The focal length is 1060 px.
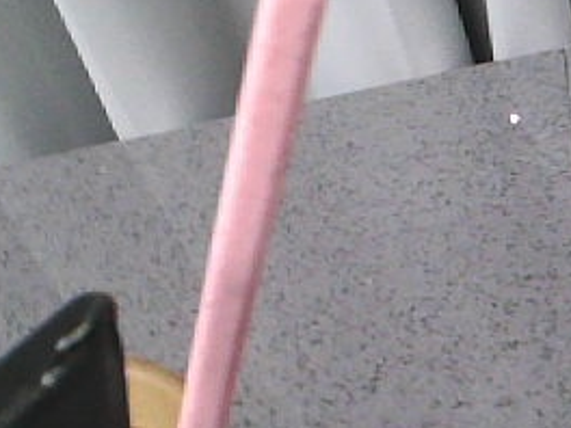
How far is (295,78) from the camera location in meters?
0.126

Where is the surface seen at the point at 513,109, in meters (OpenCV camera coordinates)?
(0.100, -0.045, 0.459)

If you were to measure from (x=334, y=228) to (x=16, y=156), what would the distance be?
23.0 cm

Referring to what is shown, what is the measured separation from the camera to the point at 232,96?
1.847 ft

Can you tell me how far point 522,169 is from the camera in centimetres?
42.4

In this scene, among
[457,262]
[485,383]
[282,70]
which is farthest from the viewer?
[457,262]

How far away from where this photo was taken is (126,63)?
0.532m

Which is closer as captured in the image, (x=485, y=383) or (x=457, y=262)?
(x=485, y=383)

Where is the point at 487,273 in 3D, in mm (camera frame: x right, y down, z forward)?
(73, 22, 386)

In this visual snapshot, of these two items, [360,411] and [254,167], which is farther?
[360,411]

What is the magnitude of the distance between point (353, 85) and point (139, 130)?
11.4 centimetres

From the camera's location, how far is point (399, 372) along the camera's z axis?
36.4 cm

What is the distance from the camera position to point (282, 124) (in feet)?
0.424

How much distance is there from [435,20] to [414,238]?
129mm

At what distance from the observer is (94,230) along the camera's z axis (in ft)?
1.638

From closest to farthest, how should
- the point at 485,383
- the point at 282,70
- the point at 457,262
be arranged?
the point at 282,70 → the point at 485,383 → the point at 457,262

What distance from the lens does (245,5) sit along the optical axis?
0.539 metres

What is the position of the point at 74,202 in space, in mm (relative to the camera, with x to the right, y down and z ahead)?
(-98, -7, 524)

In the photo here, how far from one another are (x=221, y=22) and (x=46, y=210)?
124 millimetres

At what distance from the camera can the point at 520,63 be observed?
1.590ft

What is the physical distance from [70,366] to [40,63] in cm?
49.4

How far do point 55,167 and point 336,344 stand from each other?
229mm

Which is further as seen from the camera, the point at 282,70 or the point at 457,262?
the point at 457,262
